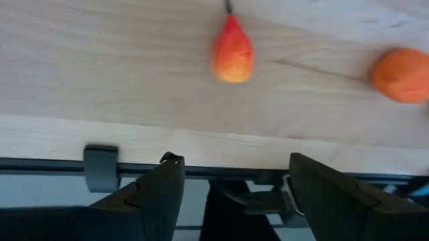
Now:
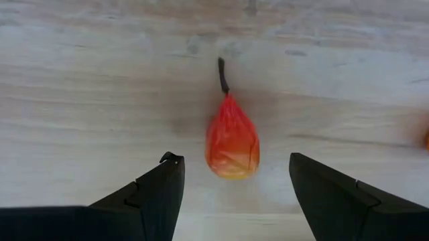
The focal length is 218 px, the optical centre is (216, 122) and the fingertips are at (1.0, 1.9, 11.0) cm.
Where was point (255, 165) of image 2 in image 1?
[249, 74]
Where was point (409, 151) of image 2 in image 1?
[359, 84]
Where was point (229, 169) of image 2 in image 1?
[230, 73]
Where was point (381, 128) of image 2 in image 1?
[342, 61]
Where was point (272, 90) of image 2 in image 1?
[263, 18]
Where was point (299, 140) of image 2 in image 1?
[281, 66]
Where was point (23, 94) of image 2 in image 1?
out of view
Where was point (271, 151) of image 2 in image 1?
[259, 74]
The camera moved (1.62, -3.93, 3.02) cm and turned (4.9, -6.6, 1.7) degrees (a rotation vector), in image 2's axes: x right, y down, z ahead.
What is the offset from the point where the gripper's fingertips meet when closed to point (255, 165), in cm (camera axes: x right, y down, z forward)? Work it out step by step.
In image 1: (249, 74)
Lens distortion: small
With the camera's turn undone = (249, 74) rotated by (-4.9, 6.6, -1.7) degrees = (273, 91)
Shift in y = 91 - 165 = -74 px
Pixels from centre = 91 - 122 = -31 px
Depth = (focal length * move down - pixels from centre * move ahead) / shift = (218 * (-3.93) - (-31) * 3.02) / (-74) = (-856.74 - (-93.62)) / (-74) = -763.12 / (-74) = 10.3 cm
Right of the camera = (x - centre x) * depth / focal length = (255 - 216) * 10.3 / 218 = 1.8 cm
Down from the camera = (y - centre y) * depth / focal length = (165 - 122) * 10.3 / 218 = 2.0 cm
Offset = (right, down, depth) - fingertips = (1.8, 2.0, 10.3) - (1.0, 1.9, 11.0) = (0.8, 0.1, -0.7) cm
Between the fingers? yes
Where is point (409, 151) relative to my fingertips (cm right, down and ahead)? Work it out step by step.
In image 1: (359, 84)
Lens distortion: small
With the camera's turn undone = (359, 84) rotated by (-4.9, 6.6, -1.7) degrees = (395, 96)
Shift in y = 96 - 151 = -55 px
Pixels from centre = 96 - 122 = -26 px
Depth = (focal length * move down - pixels from centre * move ahead) / shift = (218 * (-3.93) - (-26) * 3.02) / (-55) = (-856.74 - (-78.52)) / (-55) = -778.22 / (-55) = 14.1 cm
Right of the camera ≈ 12.7 cm
Down from the camera ≈ 1.9 cm
Offset = (right, down, depth) - fingertips = (12.7, 1.9, 14.1) - (1.0, 1.9, 11.0) = (11.7, 0.0, 3.1) cm
Between the fingers? no
